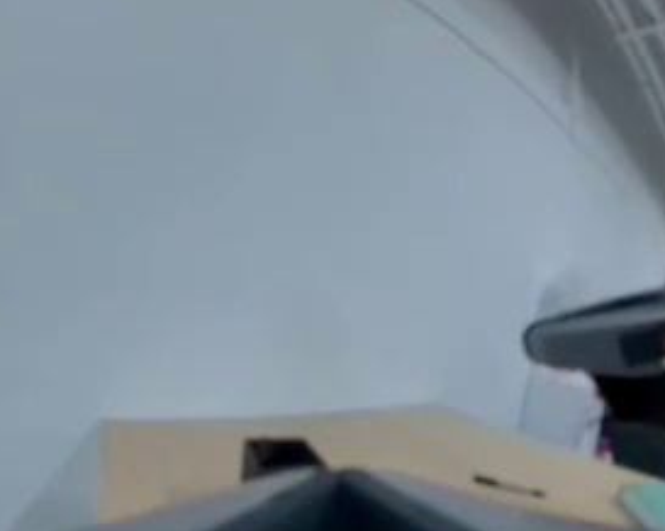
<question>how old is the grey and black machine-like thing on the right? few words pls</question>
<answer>Can't tell from a photo.</answer>
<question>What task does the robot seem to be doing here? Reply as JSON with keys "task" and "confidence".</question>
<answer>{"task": "unclear; gripper is near a light wood-coloured surface with a few items on it, not visibly holding anything", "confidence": "low"}</answer>
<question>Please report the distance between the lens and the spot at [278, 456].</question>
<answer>424 mm</answer>
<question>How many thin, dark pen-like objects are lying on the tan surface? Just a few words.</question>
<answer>Just one.</answer>
